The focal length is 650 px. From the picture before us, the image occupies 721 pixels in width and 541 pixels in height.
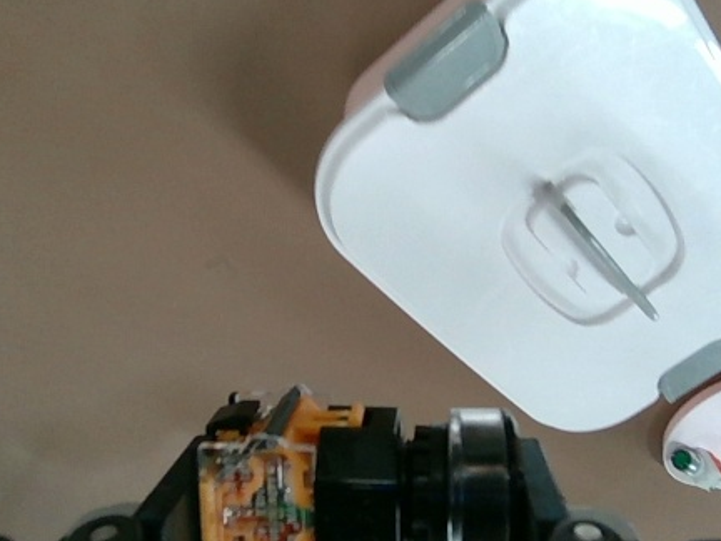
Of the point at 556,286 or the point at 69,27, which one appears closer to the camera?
the point at 556,286

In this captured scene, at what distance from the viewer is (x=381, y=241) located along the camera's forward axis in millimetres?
379

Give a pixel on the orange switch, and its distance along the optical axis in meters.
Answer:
(351, 501), 0.129 meters

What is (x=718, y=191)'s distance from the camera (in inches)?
15.16

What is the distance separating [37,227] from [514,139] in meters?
0.389

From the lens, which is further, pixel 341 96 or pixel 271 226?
pixel 271 226

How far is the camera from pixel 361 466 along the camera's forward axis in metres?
0.131

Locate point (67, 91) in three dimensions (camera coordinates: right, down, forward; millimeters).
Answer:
(-209, -129, 471)

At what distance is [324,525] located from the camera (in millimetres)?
130

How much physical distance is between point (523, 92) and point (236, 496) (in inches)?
10.59

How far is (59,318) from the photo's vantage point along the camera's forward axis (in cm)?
58.3

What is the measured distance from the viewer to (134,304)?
0.581 m

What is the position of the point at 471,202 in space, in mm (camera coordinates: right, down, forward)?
(64, -39, 371)

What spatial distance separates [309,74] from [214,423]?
0.379 meters

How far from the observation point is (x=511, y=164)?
35.9cm

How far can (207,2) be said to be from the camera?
0.444 m

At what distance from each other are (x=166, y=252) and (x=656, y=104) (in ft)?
1.301

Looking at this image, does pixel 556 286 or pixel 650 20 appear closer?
pixel 650 20

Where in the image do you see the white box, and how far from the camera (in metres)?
[568, 184], 0.371 metres
